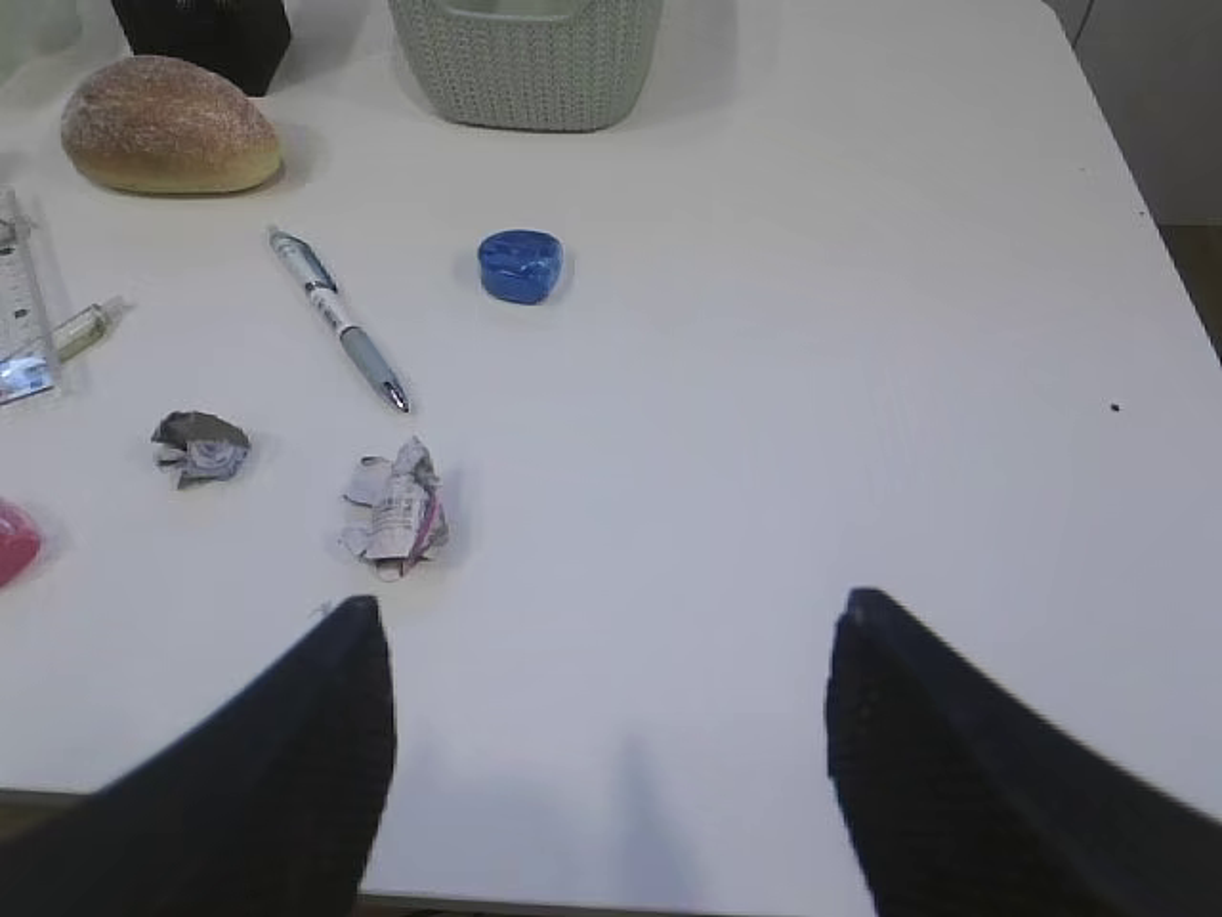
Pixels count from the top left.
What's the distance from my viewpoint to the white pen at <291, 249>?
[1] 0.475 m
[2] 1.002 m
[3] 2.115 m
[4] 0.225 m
[1] 0.475 m
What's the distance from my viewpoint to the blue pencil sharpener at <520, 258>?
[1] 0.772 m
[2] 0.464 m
[2] 0.464 m
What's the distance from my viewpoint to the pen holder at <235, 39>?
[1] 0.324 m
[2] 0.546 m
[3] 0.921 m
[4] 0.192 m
[2] 0.546 m
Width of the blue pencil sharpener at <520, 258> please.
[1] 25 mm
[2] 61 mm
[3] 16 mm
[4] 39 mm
[4] 39 mm
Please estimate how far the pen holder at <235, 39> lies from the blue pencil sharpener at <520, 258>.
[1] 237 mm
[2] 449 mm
[1] 237 mm
